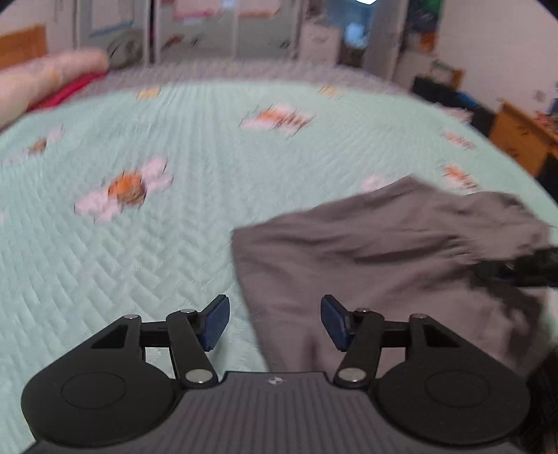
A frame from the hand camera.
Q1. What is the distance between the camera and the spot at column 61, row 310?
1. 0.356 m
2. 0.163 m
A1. 2.

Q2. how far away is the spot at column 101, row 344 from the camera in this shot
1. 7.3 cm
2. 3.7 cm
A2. 1.

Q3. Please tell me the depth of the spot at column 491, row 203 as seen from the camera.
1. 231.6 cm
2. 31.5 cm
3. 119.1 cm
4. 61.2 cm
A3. 2.

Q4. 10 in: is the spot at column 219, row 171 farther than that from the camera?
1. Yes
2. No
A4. 1.

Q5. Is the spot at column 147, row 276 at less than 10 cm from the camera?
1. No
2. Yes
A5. 1.

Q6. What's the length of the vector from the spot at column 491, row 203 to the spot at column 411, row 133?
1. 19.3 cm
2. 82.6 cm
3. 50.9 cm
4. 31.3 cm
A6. 4.

